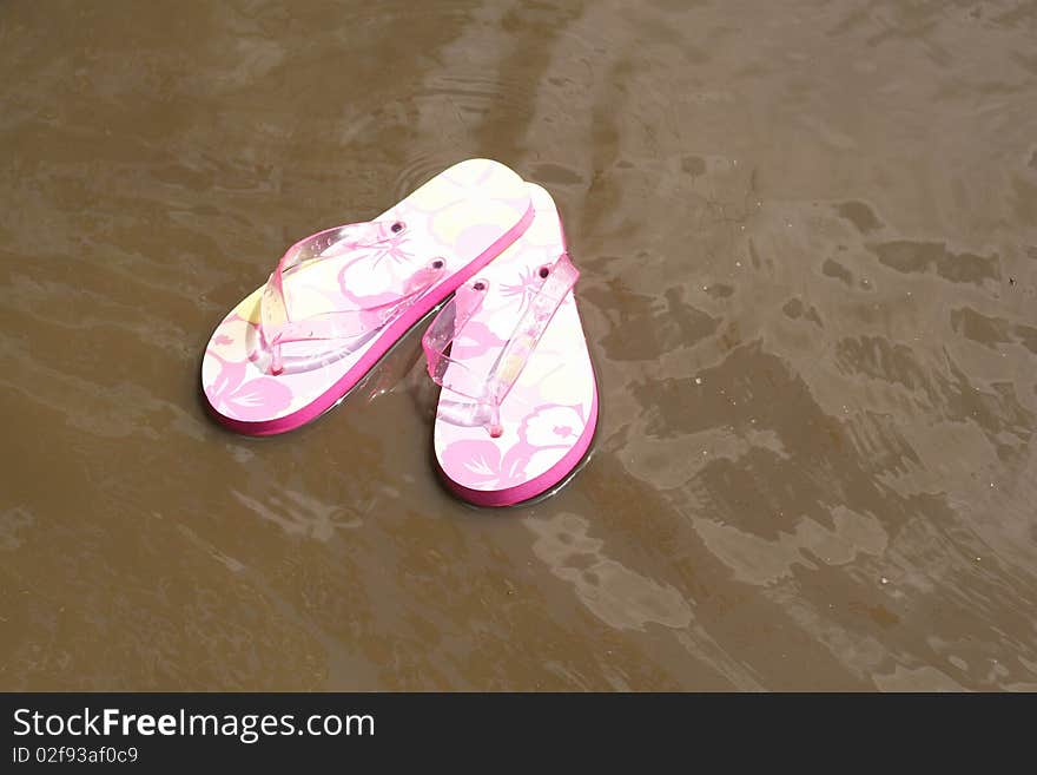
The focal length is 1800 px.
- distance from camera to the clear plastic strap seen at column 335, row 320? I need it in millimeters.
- Around 1114 mm.
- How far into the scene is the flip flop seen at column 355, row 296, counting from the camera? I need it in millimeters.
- Around 1132 mm.
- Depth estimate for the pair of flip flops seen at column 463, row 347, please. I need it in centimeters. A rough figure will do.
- Around 111 cm.
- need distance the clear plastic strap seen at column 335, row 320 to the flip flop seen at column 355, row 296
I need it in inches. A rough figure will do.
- Around 1 in.
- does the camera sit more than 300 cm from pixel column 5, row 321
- No.
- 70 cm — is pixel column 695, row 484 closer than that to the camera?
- No.
